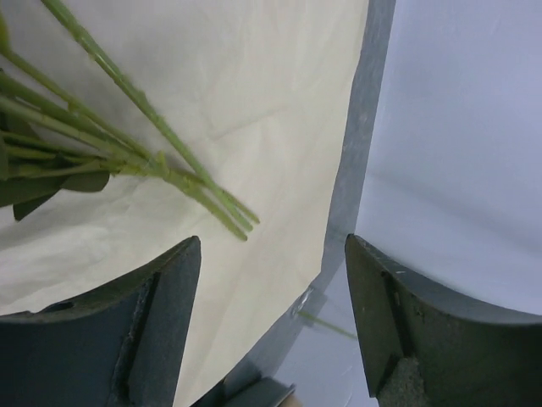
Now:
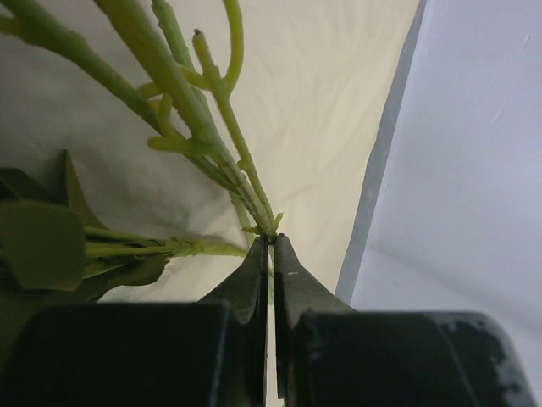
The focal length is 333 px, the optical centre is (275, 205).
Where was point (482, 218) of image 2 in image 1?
[479, 137]
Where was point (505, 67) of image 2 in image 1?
out of view
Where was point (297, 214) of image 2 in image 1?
[272, 136]
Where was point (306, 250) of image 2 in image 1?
[290, 173]
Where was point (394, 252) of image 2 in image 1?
[394, 177]
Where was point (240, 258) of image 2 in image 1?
[213, 176]
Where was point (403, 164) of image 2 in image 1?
[399, 84]
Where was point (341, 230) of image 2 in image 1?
[330, 154]
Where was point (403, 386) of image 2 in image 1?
on the gripper
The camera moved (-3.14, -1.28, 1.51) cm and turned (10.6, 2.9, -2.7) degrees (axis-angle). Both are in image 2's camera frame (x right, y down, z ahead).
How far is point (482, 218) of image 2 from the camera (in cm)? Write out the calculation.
Match in image 1: (479, 137)
Lens distortion: small
Corrected for the turn = (479, 137) rotated by (-10.6, -2.9, 2.7) degrees = (455, 209)
Disparity in x = 455 - 482 = -27 px
Pixels from centre = 455 - 275 = 180 px
Depth = (focal length * move right - pixels from centre * move ahead) / disparity = (333 * (-3.14) - 180 * 1.51) / (-27) = (-1045.62 - 271.8) / (-27) = -1317.42 / (-27) = 48.8 cm
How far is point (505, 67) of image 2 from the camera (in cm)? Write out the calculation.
Match in image 1: out of view, so can't triangulate
Estimated depth ≈ 35.9 cm
